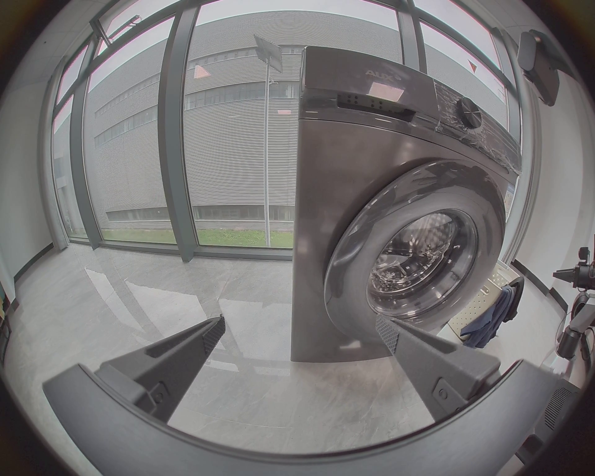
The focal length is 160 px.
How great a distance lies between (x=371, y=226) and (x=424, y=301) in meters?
0.34

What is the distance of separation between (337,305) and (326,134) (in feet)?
0.97

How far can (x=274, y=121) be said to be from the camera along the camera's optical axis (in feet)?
2.58

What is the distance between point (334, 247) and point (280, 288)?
2.202ft

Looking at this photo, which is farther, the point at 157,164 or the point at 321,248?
the point at 157,164

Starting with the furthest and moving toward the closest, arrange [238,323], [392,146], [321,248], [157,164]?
[157,164]
[238,323]
[321,248]
[392,146]

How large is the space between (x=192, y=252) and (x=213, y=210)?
363 mm

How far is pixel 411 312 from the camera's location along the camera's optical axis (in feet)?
1.19

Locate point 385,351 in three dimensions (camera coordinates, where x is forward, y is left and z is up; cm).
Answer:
(47.4, -32.7, -42.4)

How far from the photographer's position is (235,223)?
107.2 cm

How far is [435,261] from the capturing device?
394mm

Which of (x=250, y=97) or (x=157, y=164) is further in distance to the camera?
(x=157, y=164)

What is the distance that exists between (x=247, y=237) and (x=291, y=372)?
0.87m

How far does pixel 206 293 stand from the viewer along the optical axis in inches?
31.28

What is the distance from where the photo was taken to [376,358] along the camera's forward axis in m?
0.50

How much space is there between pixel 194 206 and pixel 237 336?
89.9 cm

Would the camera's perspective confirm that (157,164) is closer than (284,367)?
No

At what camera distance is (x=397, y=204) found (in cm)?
21.7

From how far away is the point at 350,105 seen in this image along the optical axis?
0.17 metres

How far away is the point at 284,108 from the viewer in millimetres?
753

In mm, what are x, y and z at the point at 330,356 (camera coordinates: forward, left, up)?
(475, -114, -411)

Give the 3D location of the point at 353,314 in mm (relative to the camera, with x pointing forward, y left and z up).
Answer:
(315, -121, -165)

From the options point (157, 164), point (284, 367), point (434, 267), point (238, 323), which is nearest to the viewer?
point (434, 267)
